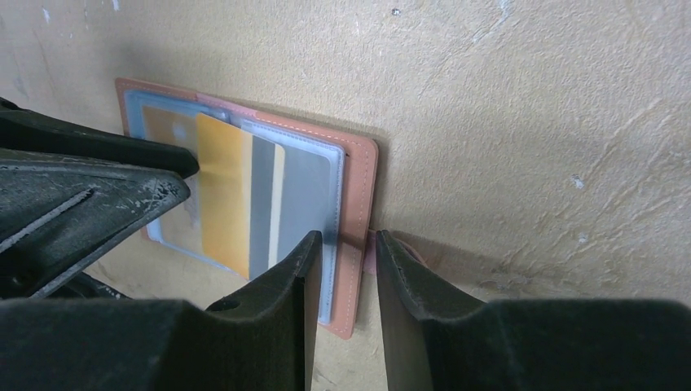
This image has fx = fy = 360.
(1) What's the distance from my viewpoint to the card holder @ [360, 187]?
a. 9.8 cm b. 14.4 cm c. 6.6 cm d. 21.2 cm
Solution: b
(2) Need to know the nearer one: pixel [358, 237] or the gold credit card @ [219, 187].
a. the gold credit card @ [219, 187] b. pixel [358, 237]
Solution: b
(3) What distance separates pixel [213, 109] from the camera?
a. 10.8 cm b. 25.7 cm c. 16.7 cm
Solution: c
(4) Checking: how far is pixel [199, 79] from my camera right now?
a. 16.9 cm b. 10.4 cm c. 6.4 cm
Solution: a
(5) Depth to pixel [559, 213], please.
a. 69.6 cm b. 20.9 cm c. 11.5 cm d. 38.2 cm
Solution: c
